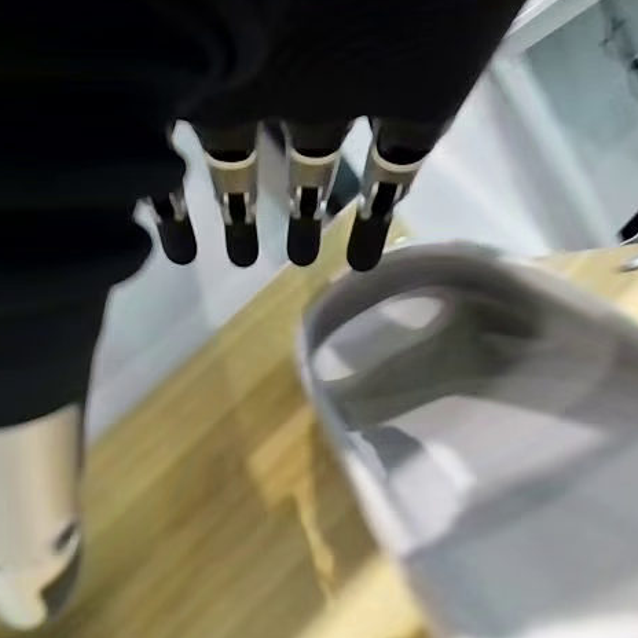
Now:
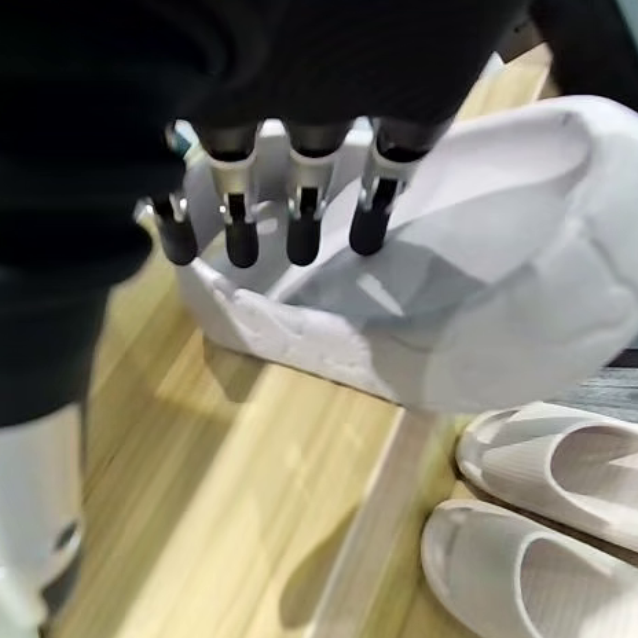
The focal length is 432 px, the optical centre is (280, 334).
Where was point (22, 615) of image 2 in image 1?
on the gripper
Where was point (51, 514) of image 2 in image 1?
on the gripper
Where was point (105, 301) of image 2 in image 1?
on the gripper
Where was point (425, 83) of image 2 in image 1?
on the gripper
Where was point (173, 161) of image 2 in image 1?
on the gripper
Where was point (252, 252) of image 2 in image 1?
on the gripper
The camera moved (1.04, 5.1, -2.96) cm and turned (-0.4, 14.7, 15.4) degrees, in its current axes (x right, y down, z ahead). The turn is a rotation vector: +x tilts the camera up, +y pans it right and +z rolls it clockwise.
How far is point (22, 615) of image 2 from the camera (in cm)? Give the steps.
Match in image 1: it moves with the camera, so can't triangulate
Depth ≈ 8.0 cm
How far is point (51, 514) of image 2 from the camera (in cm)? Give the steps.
Match in image 1: it moves with the camera, so can't triangulate
Depth ≈ 7.3 cm
